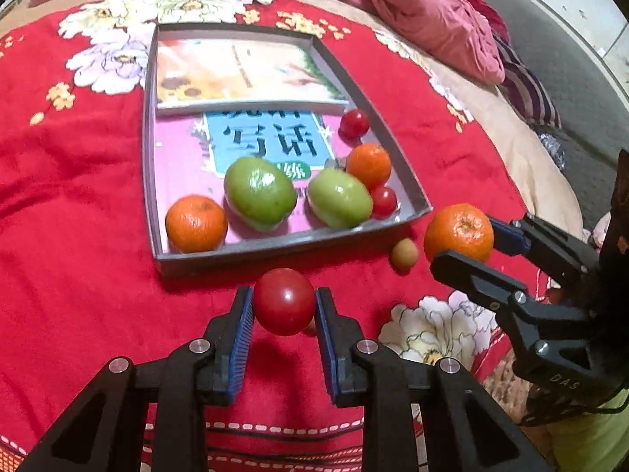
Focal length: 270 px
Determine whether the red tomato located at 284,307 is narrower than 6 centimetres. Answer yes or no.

Yes.

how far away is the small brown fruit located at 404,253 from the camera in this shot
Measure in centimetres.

About 21 centimetres.

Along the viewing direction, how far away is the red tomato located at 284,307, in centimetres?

About 10 centimetres.

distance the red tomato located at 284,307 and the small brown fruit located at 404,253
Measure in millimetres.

About 151 millimetres.

